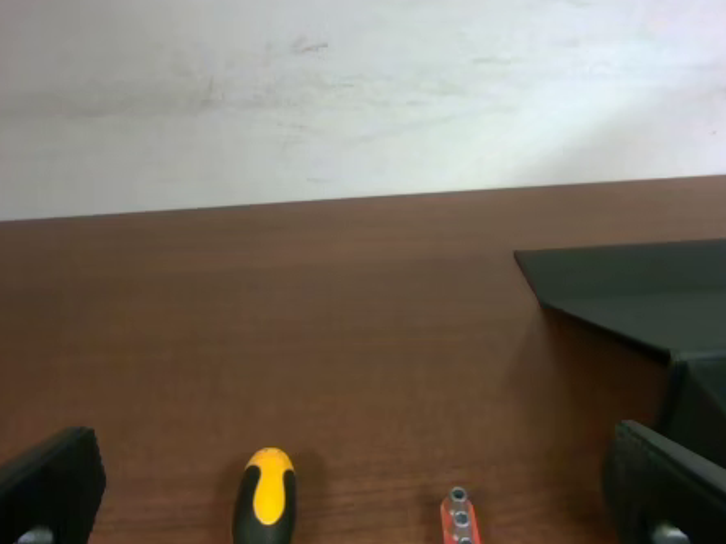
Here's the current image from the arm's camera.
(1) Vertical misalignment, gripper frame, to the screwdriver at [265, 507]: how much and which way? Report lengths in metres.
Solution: Roughly 0.136 m down.
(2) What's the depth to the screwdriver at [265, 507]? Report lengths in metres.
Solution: I'd estimate 0.244 m.
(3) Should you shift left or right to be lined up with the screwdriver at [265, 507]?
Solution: It's left for the screwdriver at [265, 507].
